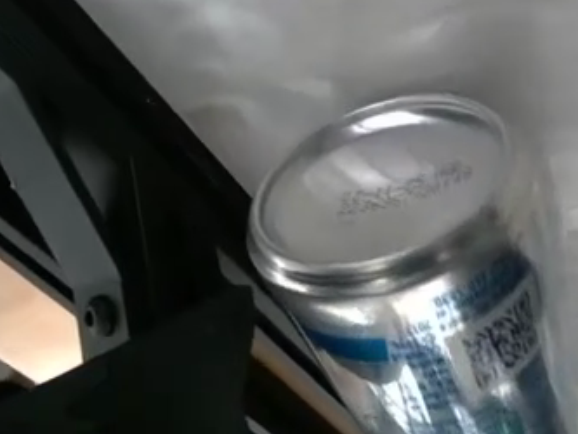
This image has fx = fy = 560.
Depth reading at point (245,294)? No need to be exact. 105 mm
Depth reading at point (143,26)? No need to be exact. 126 mm
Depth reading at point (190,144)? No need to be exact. 140 mm
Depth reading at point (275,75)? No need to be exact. 124 mm
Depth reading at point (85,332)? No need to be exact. 123 mm
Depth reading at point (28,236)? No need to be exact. 163 mm
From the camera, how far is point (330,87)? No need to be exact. 122 mm
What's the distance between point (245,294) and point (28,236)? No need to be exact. 85 mm
